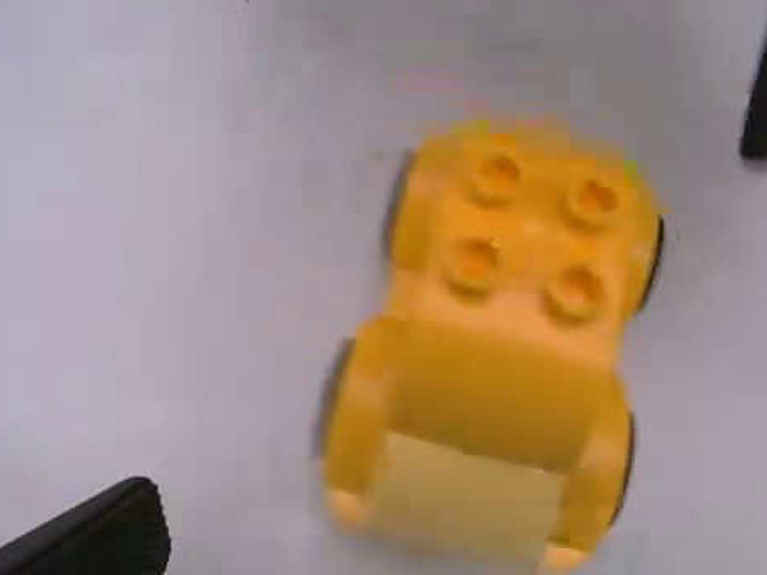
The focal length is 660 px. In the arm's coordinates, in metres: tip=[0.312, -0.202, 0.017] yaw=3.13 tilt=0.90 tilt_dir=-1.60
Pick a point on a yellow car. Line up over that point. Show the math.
Yellow car: pixel (480, 430)
Going straight down, the gripper lands at: (478, 520)
Error right in the image ≈ 0.000 m
Error up in the image ≈ 0.013 m
Image right, in the arm's axes = (cos(yaw), sin(yaw)) = (cos(3.13), sin(3.13)) = (-1.000, 0.012)
Image up, in the arm's axes = (-sin(yaw), cos(yaw)) = (-0.012, -1.000)
Move = error right * image right + error up * image up = 0.000 * (-1.000, 0.012) + 0.013 * (-0.012, -1.000) = (0.000, -0.013) m
New position = tip + move = (0.312, -0.202) + (0.000, -0.013) = (0.312, -0.215) m
Length of the move = sqrt(0.000^2 + (-0.013)^2) = 0.013 m
Lined up before moving (within 0.02 m)? 0.013 < 0.02, so yes
